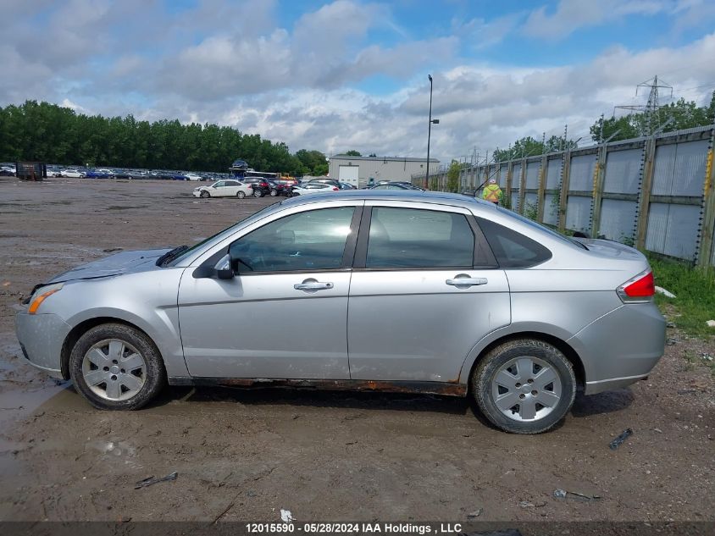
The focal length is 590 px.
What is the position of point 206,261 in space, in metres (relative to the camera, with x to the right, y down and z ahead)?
(-1.15, -0.05, 4.44)

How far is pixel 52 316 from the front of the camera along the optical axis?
177 inches

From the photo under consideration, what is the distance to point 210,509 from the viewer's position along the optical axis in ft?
10.9

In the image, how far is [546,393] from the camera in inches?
167

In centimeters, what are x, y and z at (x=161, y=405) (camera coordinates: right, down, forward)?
(-159, 111, 476)

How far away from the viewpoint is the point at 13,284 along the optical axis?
923 cm

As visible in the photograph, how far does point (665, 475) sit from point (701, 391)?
182cm

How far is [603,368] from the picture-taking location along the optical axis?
13.8 ft

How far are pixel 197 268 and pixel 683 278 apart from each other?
773 cm

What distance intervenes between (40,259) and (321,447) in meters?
9.85

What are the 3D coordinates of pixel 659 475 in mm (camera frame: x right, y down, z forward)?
(1956, 1344, 3791)

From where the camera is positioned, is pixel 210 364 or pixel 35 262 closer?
pixel 210 364

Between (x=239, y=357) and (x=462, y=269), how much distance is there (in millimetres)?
1784

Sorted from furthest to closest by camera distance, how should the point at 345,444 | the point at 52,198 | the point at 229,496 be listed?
the point at 52,198, the point at 345,444, the point at 229,496

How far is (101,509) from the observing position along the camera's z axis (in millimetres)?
3312

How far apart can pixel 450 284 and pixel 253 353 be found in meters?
1.54

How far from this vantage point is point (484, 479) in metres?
3.70

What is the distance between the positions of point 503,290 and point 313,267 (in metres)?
1.39

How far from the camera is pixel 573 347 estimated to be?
13.7 ft

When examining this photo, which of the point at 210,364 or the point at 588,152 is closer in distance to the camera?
the point at 210,364

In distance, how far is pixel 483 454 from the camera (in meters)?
4.03

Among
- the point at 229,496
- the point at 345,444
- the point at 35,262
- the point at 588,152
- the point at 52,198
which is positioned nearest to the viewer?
the point at 229,496

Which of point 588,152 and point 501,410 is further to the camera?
point 588,152
